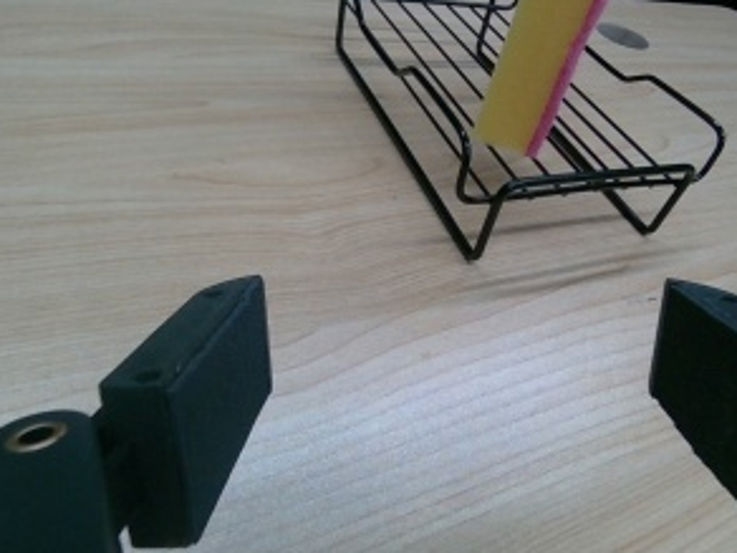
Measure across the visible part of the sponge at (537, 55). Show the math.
True size ≈ 2.8 cm
Edges: (505, 42), (573, 69)
Apparent size = sqrt((573 - 505)^2 + (69 - 42)^2) = 73 px
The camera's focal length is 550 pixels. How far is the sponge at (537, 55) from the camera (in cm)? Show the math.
Depth = focal length * true size / apparent size = 550 * 2.8 / 73 = 21.1 cm
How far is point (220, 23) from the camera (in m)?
0.34
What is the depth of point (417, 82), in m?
0.34
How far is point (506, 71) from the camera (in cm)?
21.9
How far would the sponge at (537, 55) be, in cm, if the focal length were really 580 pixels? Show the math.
Depth = focal length * true size / apparent size = 580 * 2.8 / 73 = 22.2 cm
